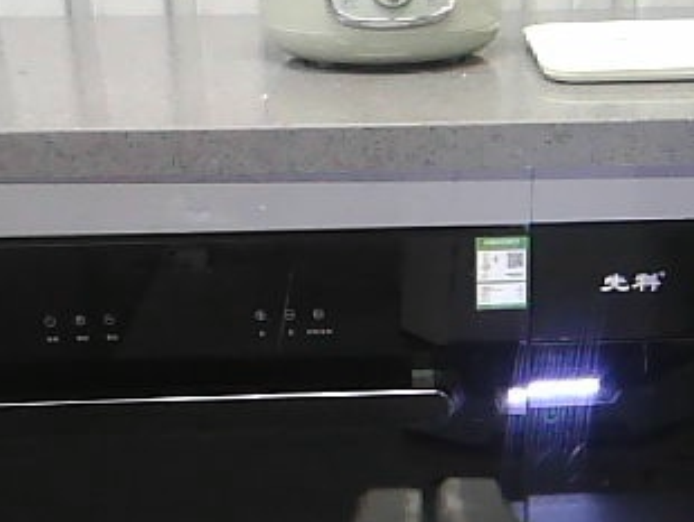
| depth of the surface at (186,514) (centimeters) | 101.6 |
| Distance (the surface at (592,406), the surface at (556,263)) (centimeters) | 14.4 |
| the surface at (388,193) distance to camera (centimeters) | 90.9 |
| the surface at (592,406) depth from viewpoint (centimeters) | 97.4 |
| further back: the surface at (641,142) or the surface at (155,388) | surface at (155,388) |
| the surface at (556,263) distance to camera (centimeters) | 92.5 |
